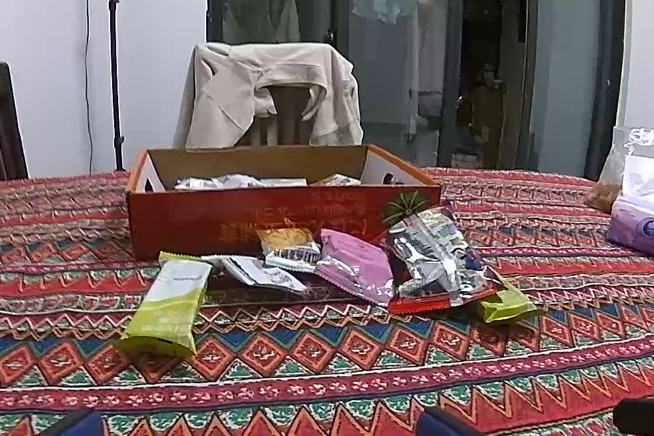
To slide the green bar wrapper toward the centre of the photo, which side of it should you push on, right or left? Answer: Left.
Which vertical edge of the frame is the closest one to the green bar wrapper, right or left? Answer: Left.
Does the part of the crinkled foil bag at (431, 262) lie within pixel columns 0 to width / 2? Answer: No.
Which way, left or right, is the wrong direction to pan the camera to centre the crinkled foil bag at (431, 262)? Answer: Left.
